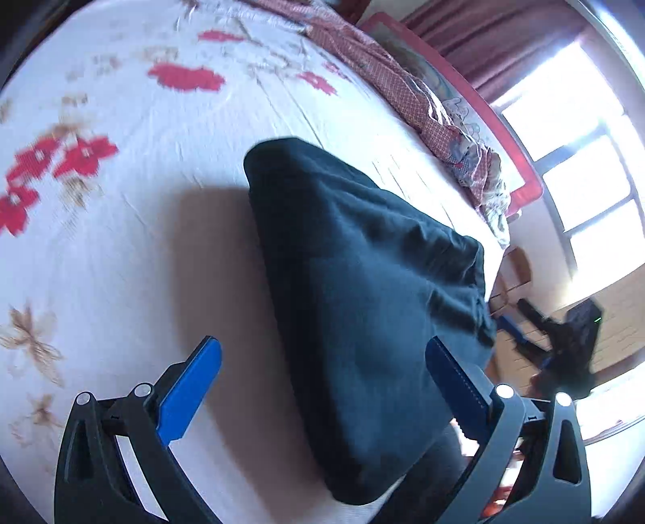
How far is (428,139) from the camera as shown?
25.58 inches

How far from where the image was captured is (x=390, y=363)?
14.0 centimetres

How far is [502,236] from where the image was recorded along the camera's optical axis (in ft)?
2.88

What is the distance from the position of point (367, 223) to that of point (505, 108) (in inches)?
86.71

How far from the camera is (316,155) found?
0.16 m

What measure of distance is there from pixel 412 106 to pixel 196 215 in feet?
2.56

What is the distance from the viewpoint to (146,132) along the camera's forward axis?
0.14m

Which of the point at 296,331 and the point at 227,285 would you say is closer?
the point at 296,331

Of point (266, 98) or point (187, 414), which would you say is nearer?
point (187, 414)

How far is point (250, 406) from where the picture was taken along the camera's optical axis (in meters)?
0.13

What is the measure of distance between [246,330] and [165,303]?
5.2 centimetres

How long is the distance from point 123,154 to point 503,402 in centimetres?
24.7

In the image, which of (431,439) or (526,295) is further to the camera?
(526,295)

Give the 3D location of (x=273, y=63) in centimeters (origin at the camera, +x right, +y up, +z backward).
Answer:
(-8.7, 37.1, -32.0)

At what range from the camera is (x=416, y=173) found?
47.4cm

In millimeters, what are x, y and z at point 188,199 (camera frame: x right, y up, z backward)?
(-92, 49, -148)

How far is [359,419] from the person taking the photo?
117mm
